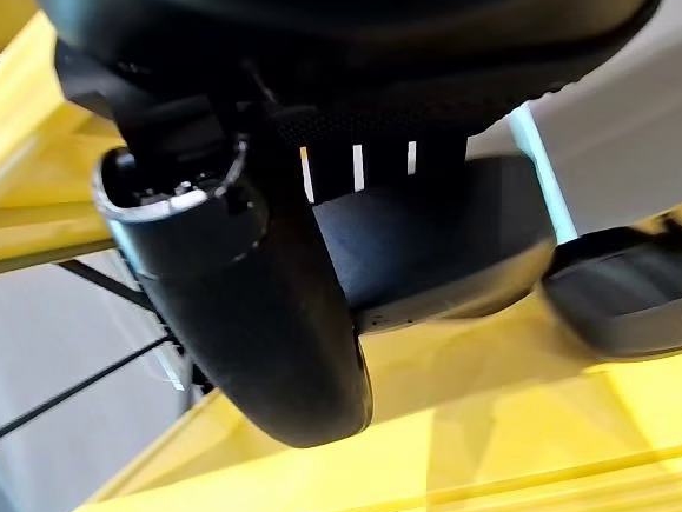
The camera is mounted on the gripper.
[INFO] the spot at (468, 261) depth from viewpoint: 76 millimetres.
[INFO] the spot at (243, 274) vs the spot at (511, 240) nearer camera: The spot at (243, 274).
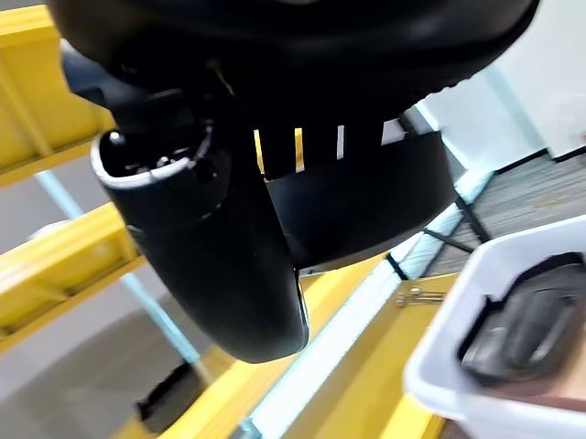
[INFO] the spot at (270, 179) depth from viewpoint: 119 millimetres.
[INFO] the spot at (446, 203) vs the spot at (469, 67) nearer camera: The spot at (469, 67).
